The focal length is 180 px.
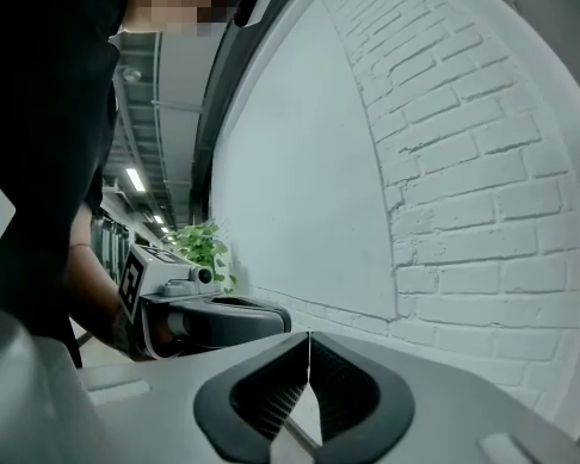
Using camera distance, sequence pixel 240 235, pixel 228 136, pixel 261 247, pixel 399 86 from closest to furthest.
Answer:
pixel 399 86 → pixel 261 247 → pixel 240 235 → pixel 228 136

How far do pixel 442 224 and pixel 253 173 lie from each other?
1132 mm

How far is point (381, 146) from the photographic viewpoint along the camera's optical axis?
415 mm

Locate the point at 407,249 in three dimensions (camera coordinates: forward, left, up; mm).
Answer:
(354, -264, -38)

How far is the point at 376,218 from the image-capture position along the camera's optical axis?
429mm

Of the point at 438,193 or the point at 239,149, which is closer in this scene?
the point at 438,193

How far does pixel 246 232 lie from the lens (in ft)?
4.25

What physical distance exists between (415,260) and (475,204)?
170 millimetres

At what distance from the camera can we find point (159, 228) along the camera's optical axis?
4.57m

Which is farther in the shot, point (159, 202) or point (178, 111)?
point (159, 202)

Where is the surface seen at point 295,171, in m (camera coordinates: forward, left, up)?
(0.769, -0.020, 0.264)

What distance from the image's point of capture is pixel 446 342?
25.2 centimetres

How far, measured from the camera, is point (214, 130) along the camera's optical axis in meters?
2.39

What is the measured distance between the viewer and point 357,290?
18.55 inches

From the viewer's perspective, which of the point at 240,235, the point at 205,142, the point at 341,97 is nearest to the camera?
the point at 341,97

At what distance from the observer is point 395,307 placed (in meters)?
0.37

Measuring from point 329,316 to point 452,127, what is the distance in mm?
629

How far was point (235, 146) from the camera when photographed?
5.474 ft

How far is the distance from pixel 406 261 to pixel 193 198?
4.40 meters

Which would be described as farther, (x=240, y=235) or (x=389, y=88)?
(x=240, y=235)

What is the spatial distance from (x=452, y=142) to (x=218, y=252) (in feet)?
4.94

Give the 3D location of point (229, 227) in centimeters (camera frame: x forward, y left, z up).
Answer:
(172.2, 57.8, 4.9)

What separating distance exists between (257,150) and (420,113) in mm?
1040
